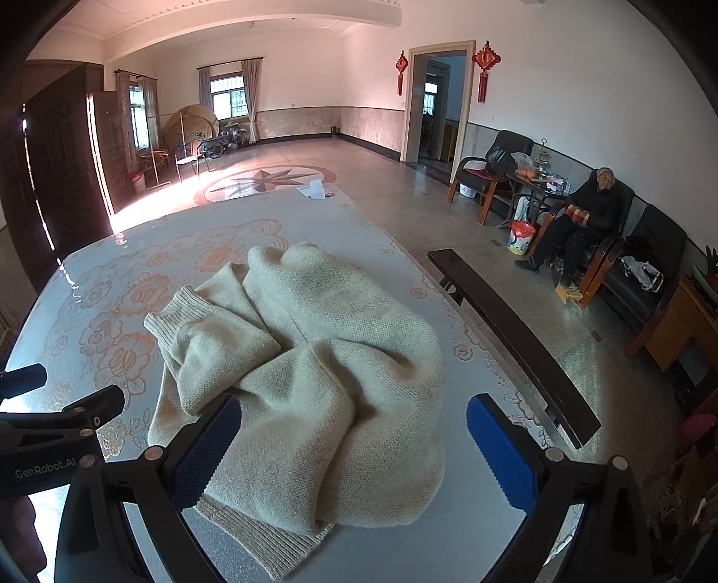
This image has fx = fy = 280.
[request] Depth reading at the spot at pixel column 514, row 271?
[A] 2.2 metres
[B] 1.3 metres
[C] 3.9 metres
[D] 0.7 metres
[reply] [A]
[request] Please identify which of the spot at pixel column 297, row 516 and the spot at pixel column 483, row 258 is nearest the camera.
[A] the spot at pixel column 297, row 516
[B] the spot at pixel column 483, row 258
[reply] [A]
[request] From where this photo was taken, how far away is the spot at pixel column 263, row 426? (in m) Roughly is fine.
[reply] 0.2 metres
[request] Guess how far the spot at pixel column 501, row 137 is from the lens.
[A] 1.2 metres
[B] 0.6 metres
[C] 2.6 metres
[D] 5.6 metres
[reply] [C]
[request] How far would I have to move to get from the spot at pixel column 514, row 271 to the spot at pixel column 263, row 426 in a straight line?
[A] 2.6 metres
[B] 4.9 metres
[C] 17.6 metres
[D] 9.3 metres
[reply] [A]
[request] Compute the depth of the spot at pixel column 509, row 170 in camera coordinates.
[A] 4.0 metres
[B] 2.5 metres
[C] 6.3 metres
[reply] [B]
